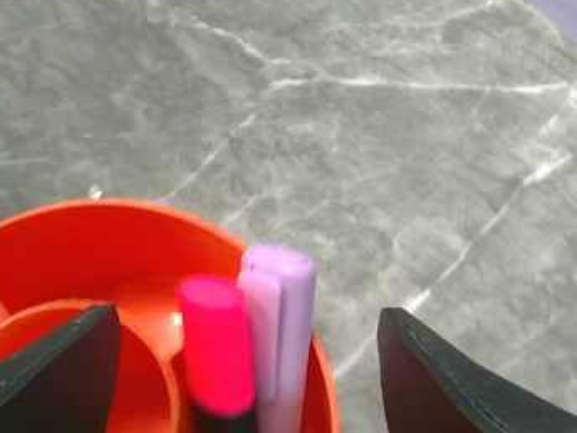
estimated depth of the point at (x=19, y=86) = 367 mm
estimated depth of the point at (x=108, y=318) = 141 mm
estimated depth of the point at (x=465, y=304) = 308 mm
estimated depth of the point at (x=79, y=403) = 120 mm
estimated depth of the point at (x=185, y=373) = 188 mm
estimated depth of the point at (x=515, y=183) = 338 mm
